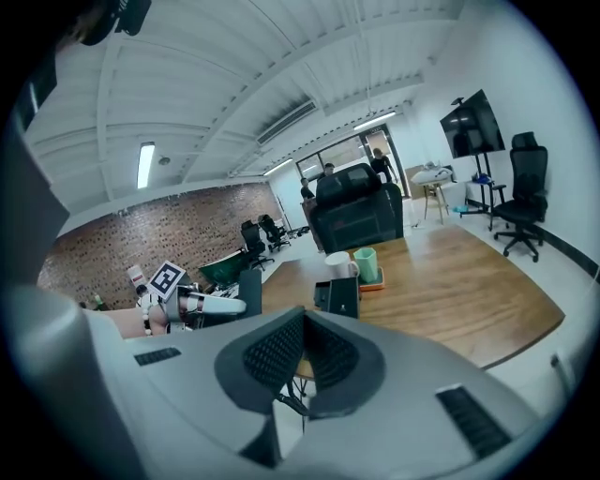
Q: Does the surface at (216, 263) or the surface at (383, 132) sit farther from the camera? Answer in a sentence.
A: Between the surface at (216, 263) and the surface at (383, 132), the greater distance from the camera belongs to the surface at (383, 132).
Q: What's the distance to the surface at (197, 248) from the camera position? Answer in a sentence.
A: Judging by eye, the surface at (197, 248) is 274 cm from the camera.
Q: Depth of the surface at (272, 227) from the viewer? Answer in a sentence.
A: The surface at (272, 227) appears at a camera distance of 368 cm.
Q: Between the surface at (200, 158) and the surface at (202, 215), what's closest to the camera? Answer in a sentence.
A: For the surface at (200, 158) versus the surface at (202, 215), closer to the camera is the surface at (200, 158).
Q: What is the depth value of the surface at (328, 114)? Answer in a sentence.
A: From where the picture was taken, the surface at (328, 114) is about 232 cm away.
